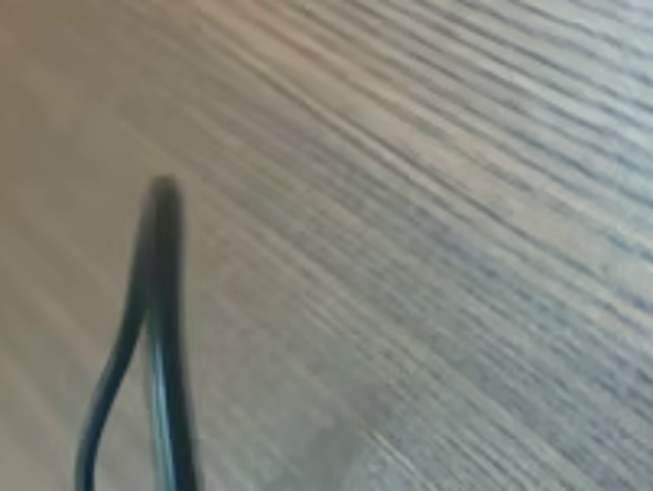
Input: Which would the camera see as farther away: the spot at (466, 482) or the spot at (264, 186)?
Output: The spot at (264, 186) is the farther one.
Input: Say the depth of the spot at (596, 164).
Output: Its depth is about 15.9 centimeters.
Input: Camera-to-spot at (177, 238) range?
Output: About 22.0 centimeters from the camera.
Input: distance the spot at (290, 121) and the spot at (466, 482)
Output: Somewhere around 8.0 centimeters.
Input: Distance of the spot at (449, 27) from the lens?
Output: Close to 18.4 centimeters.
